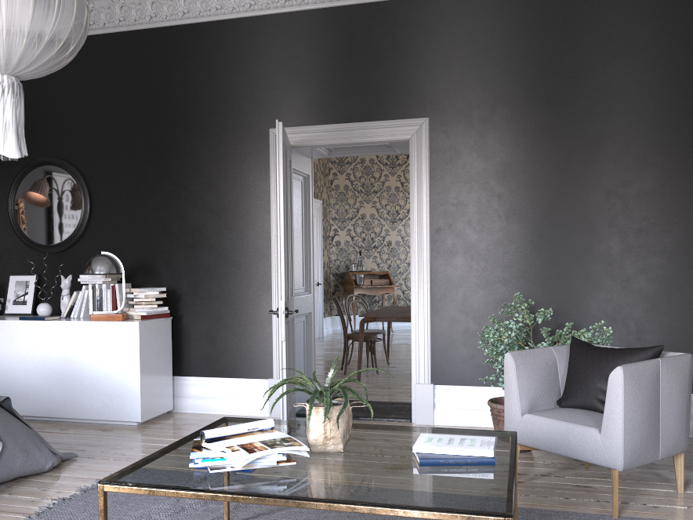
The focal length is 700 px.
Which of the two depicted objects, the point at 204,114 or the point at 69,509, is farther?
the point at 204,114

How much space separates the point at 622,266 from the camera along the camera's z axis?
541 cm

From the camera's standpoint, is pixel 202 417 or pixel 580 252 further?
pixel 202 417

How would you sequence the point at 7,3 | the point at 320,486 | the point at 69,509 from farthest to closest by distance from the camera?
the point at 69,509 → the point at 7,3 → the point at 320,486

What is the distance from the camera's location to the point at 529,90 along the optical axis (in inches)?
220

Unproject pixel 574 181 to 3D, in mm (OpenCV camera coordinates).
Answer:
(1778, -610, 5504)

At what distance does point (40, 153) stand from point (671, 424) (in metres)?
5.89

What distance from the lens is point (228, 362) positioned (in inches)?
245

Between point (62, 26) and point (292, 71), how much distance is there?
3074 mm

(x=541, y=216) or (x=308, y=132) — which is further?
(x=308, y=132)

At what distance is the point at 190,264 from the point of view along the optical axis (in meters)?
6.32

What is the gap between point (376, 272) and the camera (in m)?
13.5

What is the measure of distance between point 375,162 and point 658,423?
10724 mm

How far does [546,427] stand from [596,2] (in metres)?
3.40

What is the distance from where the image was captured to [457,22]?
5734 mm

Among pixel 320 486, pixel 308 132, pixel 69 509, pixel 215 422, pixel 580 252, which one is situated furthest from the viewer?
pixel 308 132

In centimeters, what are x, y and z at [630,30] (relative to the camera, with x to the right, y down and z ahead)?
(216, -174, 541)

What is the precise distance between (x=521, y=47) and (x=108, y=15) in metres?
3.74

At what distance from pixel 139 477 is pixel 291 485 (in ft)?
1.88

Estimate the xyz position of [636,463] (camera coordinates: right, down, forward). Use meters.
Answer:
(1.51, 1.06, 3.61)

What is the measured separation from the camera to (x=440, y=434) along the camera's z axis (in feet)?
10.2

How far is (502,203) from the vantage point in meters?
5.64

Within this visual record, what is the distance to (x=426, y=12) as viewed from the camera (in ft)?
19.0
